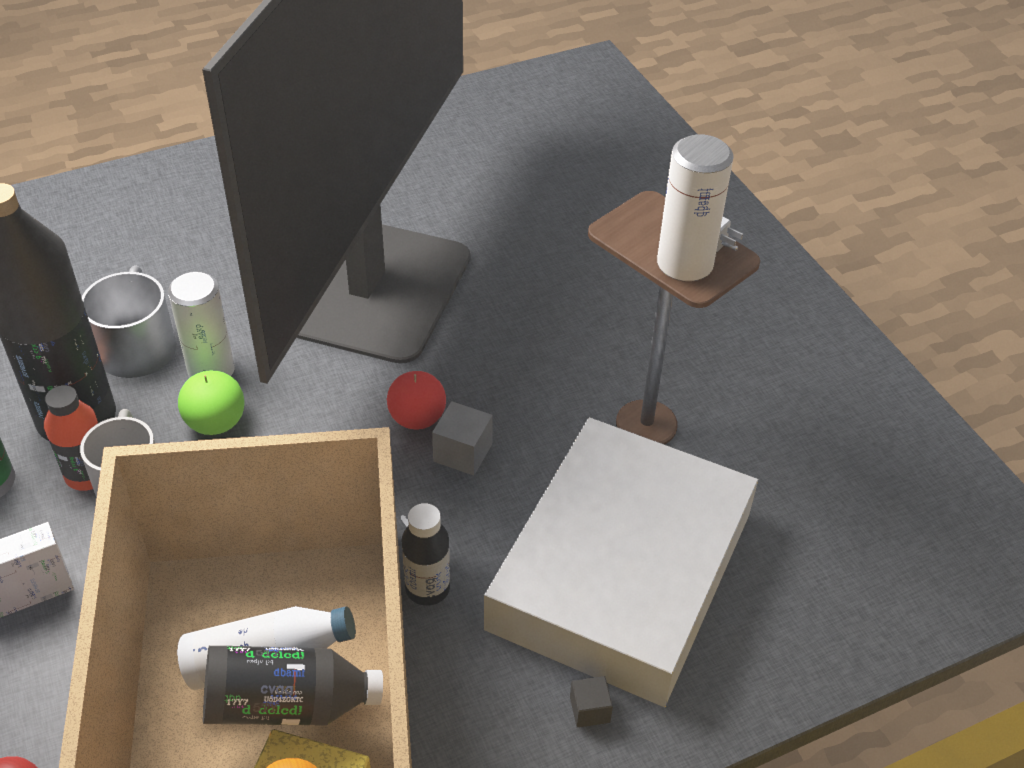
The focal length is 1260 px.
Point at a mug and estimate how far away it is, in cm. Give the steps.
Location: (126, 307)
Edges: (116, 273), (148, 374)
Apparent size = sqrt((148 - 116)^2 + (374 - 273)^2) = 106 px
Actual size ≈ 12.3 cm
Depth = focal length * actual size / apparent size = 1260 * 12.3 / 106 = 146.2 cm
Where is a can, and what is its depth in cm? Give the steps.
Location: (201, 324)
Edges: (190, 273), (209, 370)
Apparent size = sqrt((209 - 190)^2 + (370 - 273)^2) = 99 px
Actual size ≈ 11.4 cm
Depth = focal length * actual size / apparent size = 1260 * 11.4 / 99 = 145.1 cm
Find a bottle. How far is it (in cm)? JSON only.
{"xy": [265, 634], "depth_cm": 111.6}
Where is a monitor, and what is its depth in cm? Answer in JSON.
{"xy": [329, 169], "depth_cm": 127.7}
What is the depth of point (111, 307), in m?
1.47
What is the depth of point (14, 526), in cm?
129.5
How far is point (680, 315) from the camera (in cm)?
152.9
